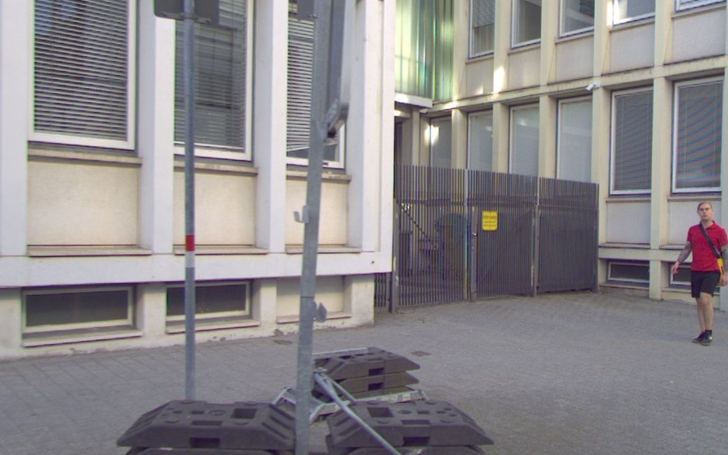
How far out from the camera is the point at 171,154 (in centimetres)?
681

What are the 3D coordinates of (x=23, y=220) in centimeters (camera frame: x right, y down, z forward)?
(-286, -6, 595)

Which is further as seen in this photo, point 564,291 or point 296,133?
point 564,291

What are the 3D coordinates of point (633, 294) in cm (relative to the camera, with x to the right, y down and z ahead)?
(513, 123, 1290)

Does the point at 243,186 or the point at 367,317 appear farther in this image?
the point at 367,317

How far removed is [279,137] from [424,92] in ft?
30.7

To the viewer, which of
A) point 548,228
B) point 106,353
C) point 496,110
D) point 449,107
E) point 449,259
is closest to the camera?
point 106,353

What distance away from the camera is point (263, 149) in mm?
7513

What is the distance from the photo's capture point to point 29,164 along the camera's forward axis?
20.4 ft

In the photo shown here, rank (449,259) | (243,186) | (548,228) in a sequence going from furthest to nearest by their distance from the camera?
(548,228)
(449,259)
(243,186)

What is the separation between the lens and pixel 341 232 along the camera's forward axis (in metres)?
8.45

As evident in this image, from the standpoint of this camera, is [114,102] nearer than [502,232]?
Yes

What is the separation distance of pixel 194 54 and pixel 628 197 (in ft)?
36.1

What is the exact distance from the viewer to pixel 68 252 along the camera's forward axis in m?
6.19

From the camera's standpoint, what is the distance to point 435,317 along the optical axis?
30.6 feet

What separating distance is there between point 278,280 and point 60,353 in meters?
2.46

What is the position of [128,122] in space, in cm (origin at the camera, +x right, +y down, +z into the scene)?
(-227, -98, 681)

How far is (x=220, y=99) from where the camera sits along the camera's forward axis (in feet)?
26.9

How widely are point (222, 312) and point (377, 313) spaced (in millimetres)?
2710

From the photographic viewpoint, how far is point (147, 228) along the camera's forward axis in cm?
676

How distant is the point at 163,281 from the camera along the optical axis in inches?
272

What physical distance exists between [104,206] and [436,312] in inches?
192

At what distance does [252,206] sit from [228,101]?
4.67ft
